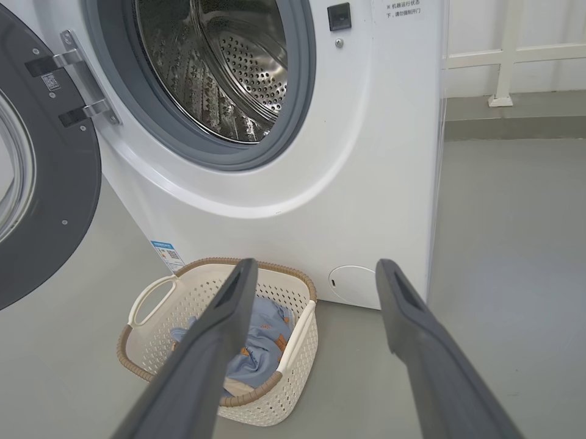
From where this photo was taken, how far away is the white rail located at column 575, row 51? In m, please.
0.722

From where the camera stands, is point column 279, row 212 or the low grey ledge located at column 569, row 113 closer?
point column 279, row 212

Compare the black-rimmed washing machine door located at column 66, row 183 with point column 569, row 192: which one is closer to the camera?
black-rimmed washing machine door located at column 66, row 183

Check which of point column 480, row 327 and point column 468, row 164 is farther from the camera.
point column 468, row 164

Guess how far point column 42, row 28 is from the lens. In m, please.
0.397

Say the depth of point column 303, row 359. In m, please.
0.393

What is the distance between the camera and point column 53, row 259? In m, please.
0.451

